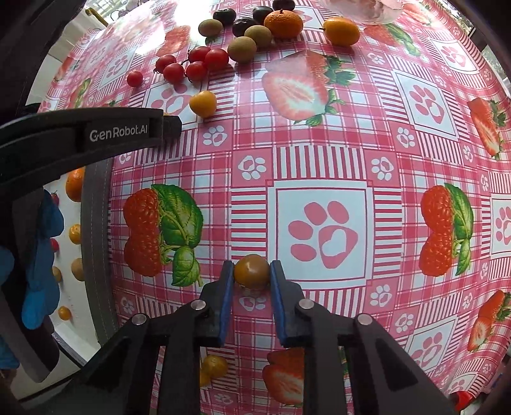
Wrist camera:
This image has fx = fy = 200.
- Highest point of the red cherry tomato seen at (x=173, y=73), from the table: 1.8 centimetres
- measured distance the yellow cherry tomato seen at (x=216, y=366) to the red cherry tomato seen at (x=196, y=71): 24.6 centimetres
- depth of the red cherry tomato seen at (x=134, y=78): 14.9 centimetres
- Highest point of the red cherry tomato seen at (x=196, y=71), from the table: 1.7 centimetres
